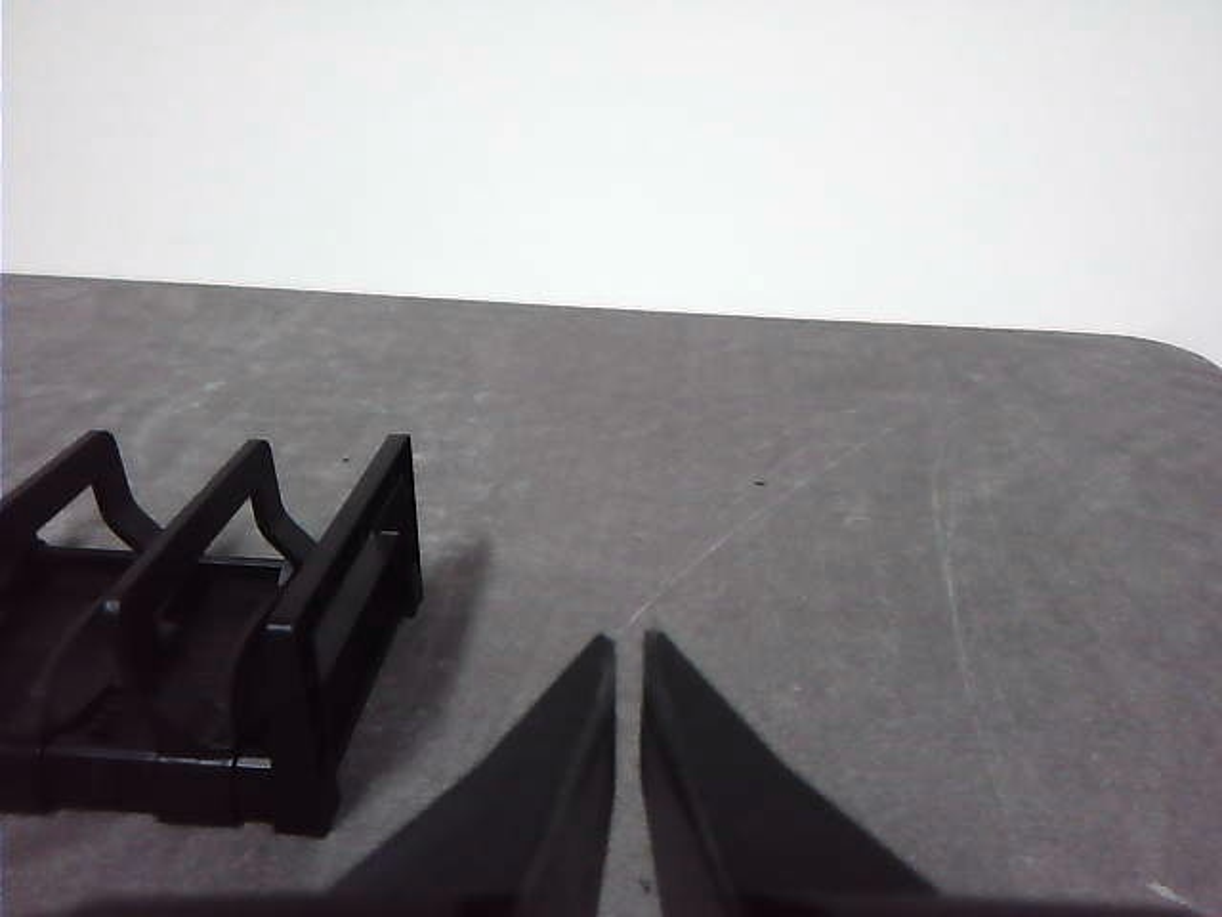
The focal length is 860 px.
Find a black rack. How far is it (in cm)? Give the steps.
Position in the image: (222, 717)
Edge pixels: (209, 821), (211, 479)
Apparent size = √((211 - 209)² + (821 - 479)²) = 342 px
Physical size ≈ 10.8 cm
Depth = focal length · physical size / apparent size = 860 · 10.8 / 342 = 27.2 cm
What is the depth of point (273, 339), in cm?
62.5
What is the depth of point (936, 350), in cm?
67.1
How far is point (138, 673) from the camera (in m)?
0.243
